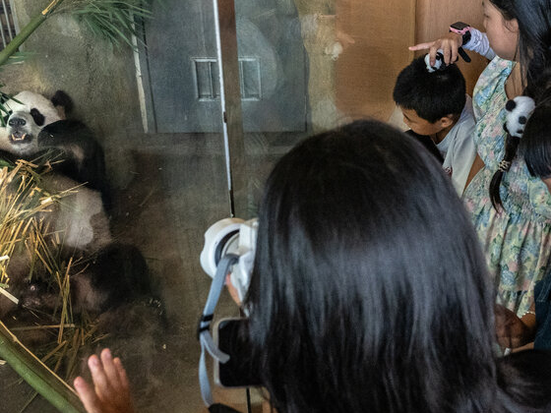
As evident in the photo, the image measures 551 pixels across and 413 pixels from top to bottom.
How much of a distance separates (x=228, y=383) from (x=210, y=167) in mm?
743

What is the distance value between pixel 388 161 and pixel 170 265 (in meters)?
0.78

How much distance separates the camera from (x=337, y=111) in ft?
6.88

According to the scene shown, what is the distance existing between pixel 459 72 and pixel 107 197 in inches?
44.9

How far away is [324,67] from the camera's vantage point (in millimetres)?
2019

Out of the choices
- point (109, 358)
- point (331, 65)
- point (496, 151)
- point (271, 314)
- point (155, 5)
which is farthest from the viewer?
point (331, 65)

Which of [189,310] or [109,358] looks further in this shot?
[189,310]

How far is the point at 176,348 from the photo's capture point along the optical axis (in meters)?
1.32

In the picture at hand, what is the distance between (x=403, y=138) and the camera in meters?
0.64

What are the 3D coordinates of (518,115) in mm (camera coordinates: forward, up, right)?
(1417, 181, 484)

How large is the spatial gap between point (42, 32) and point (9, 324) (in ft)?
1.19

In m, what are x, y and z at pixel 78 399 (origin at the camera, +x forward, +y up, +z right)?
(1.01, -0.26, -0.27)

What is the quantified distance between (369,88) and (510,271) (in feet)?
2.66

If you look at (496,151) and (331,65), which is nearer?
(496,151)

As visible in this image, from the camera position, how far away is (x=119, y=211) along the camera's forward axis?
44.8 inches

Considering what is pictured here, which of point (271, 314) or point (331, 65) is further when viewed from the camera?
point (331, 65)

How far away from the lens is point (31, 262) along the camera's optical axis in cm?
95

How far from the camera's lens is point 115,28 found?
110 cm

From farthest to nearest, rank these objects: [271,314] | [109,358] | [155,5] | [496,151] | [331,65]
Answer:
[331,65]
[496,151]
[155,5]
[109,358]
[271,314]

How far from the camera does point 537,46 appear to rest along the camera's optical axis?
4.92ft

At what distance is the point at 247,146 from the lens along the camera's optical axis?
1630mm

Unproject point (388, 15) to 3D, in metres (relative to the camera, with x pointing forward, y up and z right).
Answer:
(2.20, 0.59, 0.35)

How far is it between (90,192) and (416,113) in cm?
108
